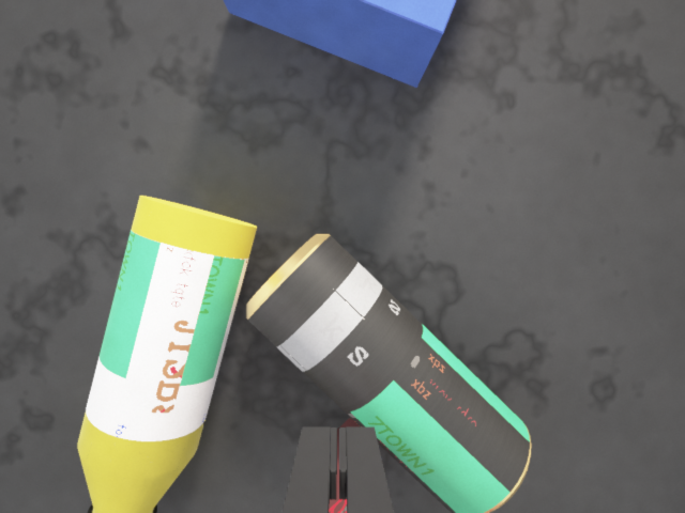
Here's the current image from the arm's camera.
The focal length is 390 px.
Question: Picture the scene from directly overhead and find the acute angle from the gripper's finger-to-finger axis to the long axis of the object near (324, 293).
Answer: 44 deg

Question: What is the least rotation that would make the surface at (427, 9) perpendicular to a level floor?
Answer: 90 deg

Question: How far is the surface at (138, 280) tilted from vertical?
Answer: 71 deg

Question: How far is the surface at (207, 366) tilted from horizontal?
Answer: 67 deg

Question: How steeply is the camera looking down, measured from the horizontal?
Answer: 87 deg

